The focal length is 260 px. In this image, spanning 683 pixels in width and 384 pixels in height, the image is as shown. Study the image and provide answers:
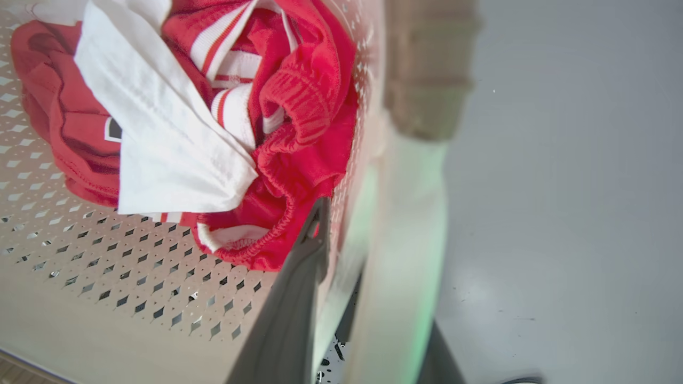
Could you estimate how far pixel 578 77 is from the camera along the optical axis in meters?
0.327

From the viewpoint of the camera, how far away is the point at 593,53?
0.313 meters

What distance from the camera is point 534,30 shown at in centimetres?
31.2

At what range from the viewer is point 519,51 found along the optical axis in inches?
12.79

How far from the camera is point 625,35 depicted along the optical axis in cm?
29.7

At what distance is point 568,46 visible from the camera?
314mm

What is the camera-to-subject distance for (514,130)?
369 mm
